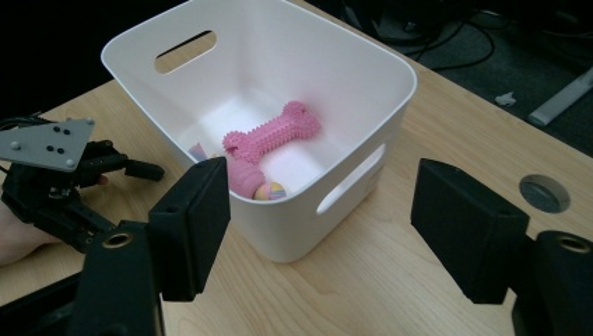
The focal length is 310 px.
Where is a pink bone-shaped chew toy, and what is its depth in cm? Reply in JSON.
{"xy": [295, 125], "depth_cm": 37.1}
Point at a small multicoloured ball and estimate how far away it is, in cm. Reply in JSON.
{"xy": [270, 192], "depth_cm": 31.7}
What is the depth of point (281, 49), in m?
0.362
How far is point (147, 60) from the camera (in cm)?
32.9
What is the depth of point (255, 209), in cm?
18.9
